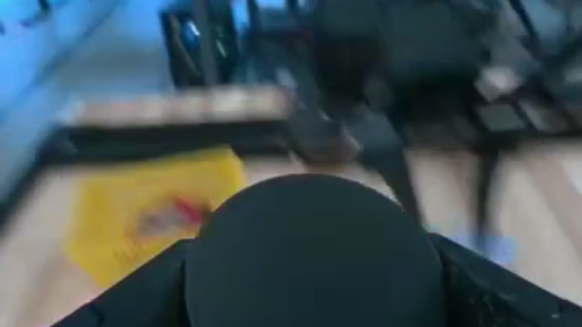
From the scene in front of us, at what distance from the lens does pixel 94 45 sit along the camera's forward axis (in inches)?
134.68

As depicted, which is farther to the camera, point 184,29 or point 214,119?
point 184,29

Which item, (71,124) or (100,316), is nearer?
(100,316)

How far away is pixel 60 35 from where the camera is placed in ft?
12.027

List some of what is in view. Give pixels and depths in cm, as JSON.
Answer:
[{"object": "black end cap", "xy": [233, 300], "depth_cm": 8.5}]

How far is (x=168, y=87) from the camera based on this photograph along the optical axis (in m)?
2.764

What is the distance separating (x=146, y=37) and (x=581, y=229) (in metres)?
3.359

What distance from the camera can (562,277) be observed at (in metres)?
0.415

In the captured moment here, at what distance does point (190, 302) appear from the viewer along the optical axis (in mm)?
84

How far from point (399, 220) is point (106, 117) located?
2.157 feet

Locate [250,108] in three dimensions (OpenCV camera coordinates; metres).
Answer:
(-0.055, -0.074, 0.691)

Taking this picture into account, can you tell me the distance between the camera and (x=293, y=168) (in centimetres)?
57.5

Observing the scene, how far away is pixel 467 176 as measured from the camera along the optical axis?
539 millimetres

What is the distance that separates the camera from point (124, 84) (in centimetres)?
284.1

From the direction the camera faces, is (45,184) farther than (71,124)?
No

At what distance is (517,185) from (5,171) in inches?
88.43

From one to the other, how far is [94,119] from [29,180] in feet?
0.479

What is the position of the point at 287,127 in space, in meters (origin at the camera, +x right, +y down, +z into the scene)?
(-0.006, -0.044, 0.622)
